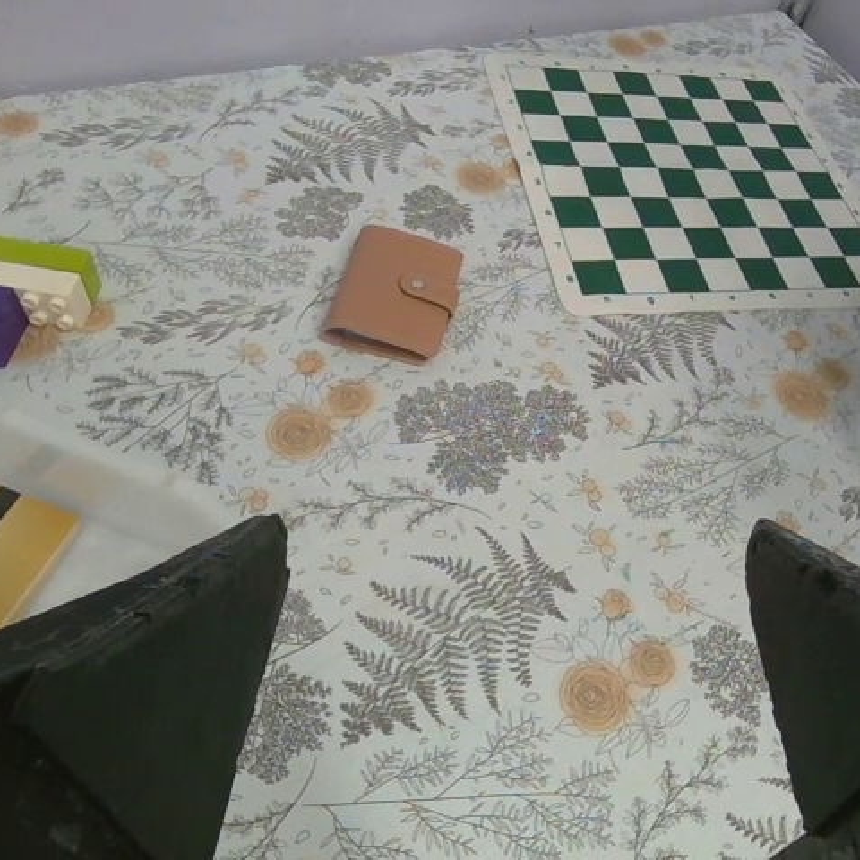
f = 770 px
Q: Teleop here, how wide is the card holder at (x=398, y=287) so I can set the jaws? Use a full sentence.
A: Width-wise, the card holder at (x=398, y=287) comes in at 7.9cm.
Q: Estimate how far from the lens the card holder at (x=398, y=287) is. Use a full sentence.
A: Looking through the camera, the card holder at (x=398, y=287) is about 53.7cm away.
